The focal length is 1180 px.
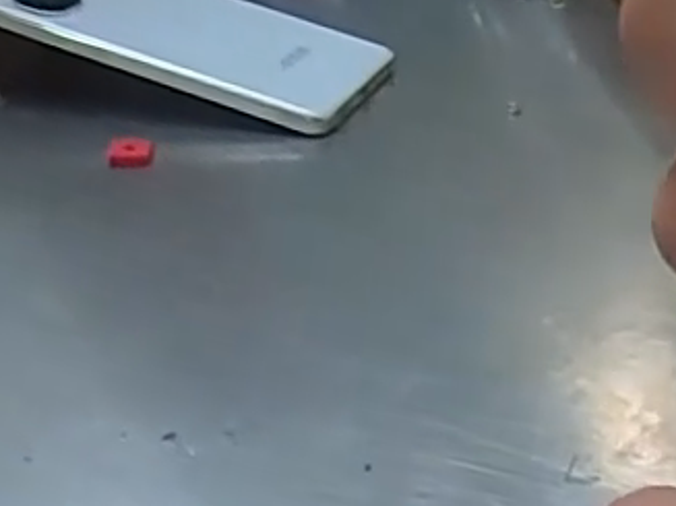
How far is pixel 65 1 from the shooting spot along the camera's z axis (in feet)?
1.489

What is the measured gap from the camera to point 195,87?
1.393 feet

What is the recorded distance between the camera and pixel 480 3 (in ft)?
2.155

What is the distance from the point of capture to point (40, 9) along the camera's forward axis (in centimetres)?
44.4

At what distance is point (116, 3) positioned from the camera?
0.462 metres

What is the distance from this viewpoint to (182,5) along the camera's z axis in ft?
1.565

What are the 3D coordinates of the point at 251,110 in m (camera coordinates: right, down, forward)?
(-0.030, -0.050, 0.419)

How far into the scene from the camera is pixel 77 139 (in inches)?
18.05

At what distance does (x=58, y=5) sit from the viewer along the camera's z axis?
17.72 inches

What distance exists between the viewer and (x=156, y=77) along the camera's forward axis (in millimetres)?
430
